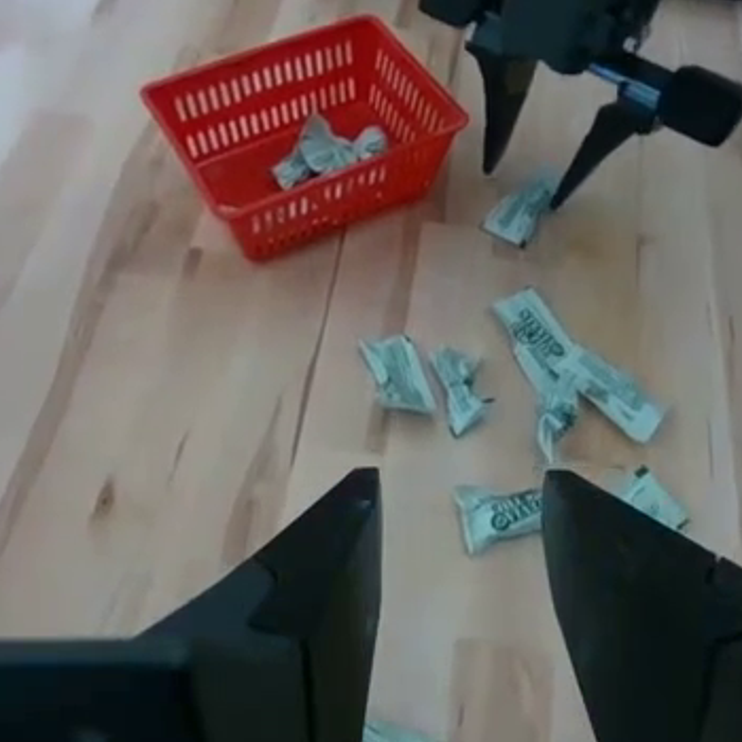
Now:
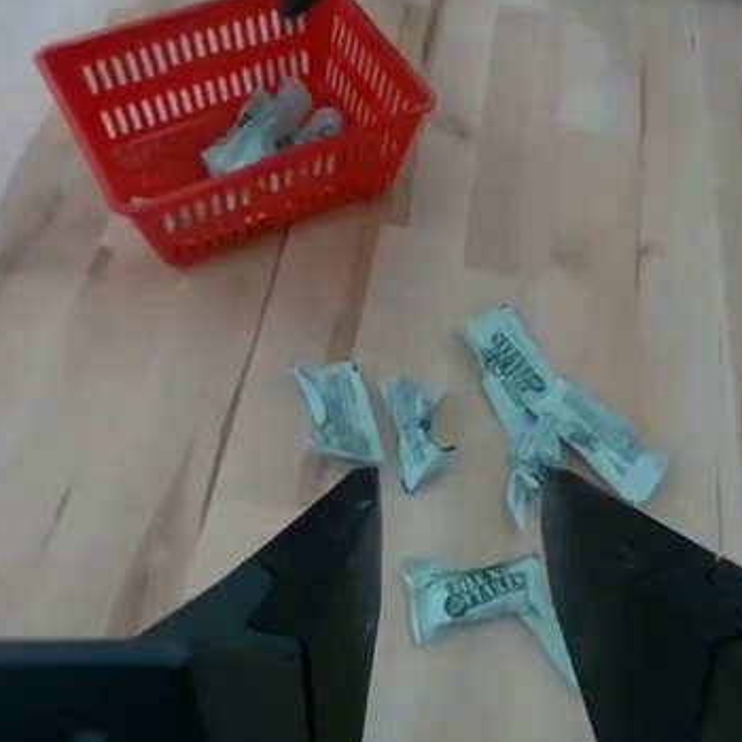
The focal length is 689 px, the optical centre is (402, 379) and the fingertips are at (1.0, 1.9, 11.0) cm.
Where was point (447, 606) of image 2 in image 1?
[493, 522]
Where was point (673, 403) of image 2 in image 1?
[670, 363]
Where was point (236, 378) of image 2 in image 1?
[311, 350]
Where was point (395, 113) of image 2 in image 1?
[432, 130]
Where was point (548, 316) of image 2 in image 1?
[564, 295]
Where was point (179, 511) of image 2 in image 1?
[273, 455]
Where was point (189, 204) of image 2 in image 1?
[272, 210]
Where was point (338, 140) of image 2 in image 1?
[386, 155]
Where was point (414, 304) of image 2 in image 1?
[453, 287]
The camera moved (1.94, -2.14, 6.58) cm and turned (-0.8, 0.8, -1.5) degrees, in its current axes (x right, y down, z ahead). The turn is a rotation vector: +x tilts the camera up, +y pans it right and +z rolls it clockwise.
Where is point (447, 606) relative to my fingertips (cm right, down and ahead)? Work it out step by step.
Same point in image 1: (493, 522)
Lens distortion: small
Corrected for the turn = (493, 522) rotated by (0.8, -0.8, 1.5) degrees = (479, 514)
Shift in y = 514 - 606 = -92 px
Pixels from centre = 514 - 379 = 135 px
Depth = (focal length * move down - pixels from centre * move ahead) / shift = (689 * (-2.14) - 135 * 6.58) / (-92) = (-1474.46 - 888.3) / (-92) = -2362.76 / (-92) = 25.7 cm
Right of the camera = (x - centre x) * depth / focal length = (447 - 402) * 25.7 / 689 = 1.7 cm
Down from the camera = (y - centre y) * depth / focal length = (606 - 379) * 25.7 / 689 = 8.5 cm
From the fingertips = (right, down, depth) - fingertips = (1.7, 8.5, 25.7) - (1.0, 1.9, 11.0) = (0.7, 6.6, 14.7) cm
If I closed now, would that point be between the fingertips? no
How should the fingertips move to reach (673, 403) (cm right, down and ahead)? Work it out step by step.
Same point in image 1: (670, 363)
Lens distortion: small
Corrected for the turn = (670, 363) rotated by (0.8, -0.8, 1.5) degrees = (660, 360)
Shift in y = 360 - 403 = -43 px
Pixels from centre = 360 - 379 = -19 px
Depth = (focal length * move down - pixels from centre * move ahead) / shift = (689 * (-2.14) - (-19) * 6.58) / (-43) = (-1474.46 - (-125.02)) / (-43) = -1349.44 / (-43) = 31.4 cm
Right of the camera = (x - centre x) * depth / focal length = (673 - 402) * 31.4 / 689 = 12.4 cm
Down from the camera = (y - centre y) * depth / focal length = (403 - 379) * 31.4 / 689 = 1.1 cm
From the fingertips = (right, down, depth) - fingertips = (12.4, 1.1, 31.4) - (1.0, 1.9, 11.0) = (11.4, -0.8, 20.4) cm
If I closed now, would that point be between the fingertips? no
